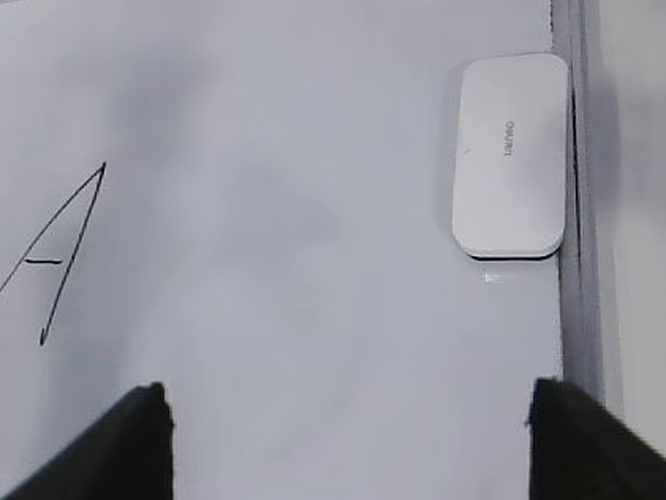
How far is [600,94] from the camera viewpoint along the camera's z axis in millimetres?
473

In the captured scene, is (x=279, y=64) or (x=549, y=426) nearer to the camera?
(x=549, y=426)

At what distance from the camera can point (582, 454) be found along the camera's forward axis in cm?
9.5

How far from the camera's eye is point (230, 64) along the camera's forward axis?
1.843 ft

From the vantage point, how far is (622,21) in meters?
0.491

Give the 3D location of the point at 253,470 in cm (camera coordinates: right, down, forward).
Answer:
(-4.3, 12.1, 42.3)

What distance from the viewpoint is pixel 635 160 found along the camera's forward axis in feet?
1.471

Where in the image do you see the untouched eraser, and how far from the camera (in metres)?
(513, 152), 0.440 metres

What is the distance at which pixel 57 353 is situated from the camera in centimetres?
49.4

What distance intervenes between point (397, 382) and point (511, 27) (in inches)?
9.75

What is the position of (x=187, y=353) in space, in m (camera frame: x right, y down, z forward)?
(-0.087, 0.062, 0.463)

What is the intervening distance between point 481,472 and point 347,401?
0.270 ft

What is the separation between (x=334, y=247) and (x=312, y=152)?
0.073 meters

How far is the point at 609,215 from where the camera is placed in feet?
1.437

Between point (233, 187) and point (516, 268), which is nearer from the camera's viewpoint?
point (516, 268)

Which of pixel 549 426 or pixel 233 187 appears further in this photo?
pixel 233 187

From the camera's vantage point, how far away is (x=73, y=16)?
0.626 m

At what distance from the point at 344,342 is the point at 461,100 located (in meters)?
0.162
